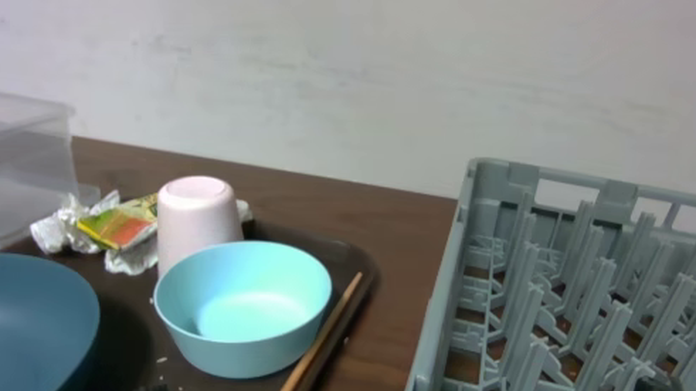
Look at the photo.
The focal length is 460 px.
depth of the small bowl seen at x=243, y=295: 37.2 centimeters
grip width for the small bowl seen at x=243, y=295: 11.1 centimeters
